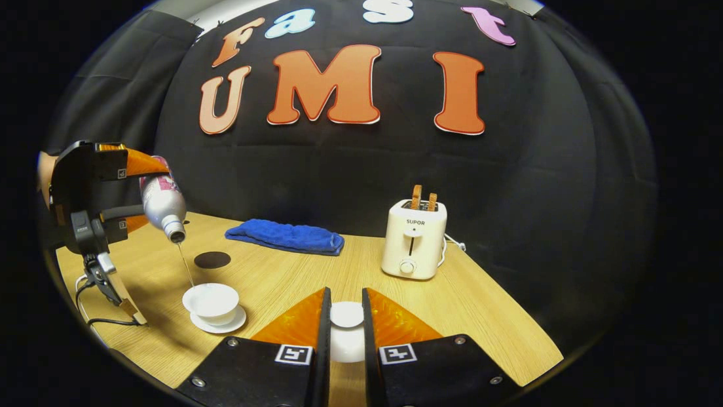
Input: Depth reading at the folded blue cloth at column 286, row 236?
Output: 572 millimeters
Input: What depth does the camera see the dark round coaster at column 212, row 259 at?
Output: 393 millimeters
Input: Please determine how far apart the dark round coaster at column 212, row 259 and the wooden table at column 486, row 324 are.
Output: 576 millimeters
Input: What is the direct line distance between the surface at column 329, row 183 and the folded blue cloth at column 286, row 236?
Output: 216 millimeters
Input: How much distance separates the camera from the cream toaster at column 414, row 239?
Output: 372 millimeters
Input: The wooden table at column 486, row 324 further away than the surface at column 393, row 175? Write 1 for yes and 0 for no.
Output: 0
